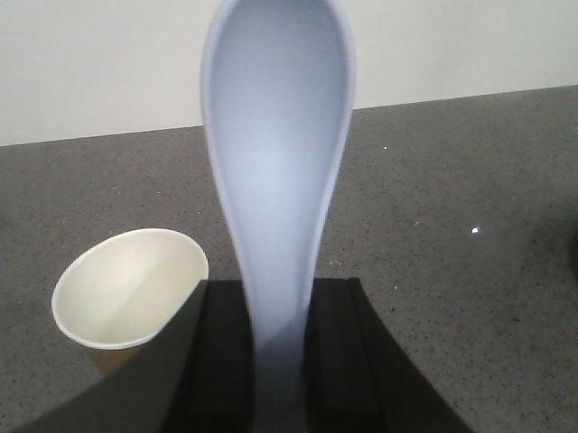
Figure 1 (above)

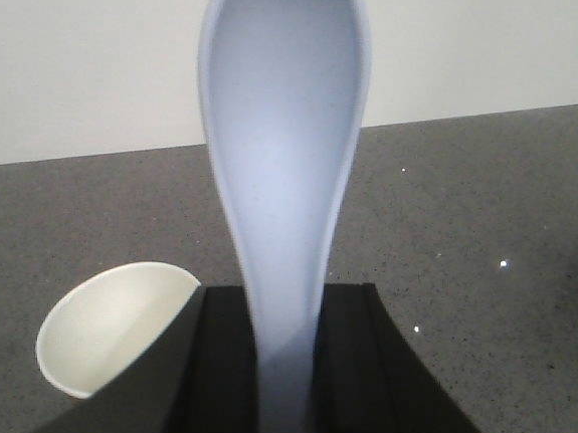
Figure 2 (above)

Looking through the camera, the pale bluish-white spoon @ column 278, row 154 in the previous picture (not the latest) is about eleven centimetres away.
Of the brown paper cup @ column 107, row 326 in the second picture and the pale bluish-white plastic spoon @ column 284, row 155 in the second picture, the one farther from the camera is the brown paper cup.
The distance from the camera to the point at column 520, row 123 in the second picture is sixty-nine centimetres.
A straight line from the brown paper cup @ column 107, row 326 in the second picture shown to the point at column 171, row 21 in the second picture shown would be forty-one centimetres long.
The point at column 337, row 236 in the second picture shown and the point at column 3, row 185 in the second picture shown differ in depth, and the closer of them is the point at column 337, row 236 in the second picture shown.
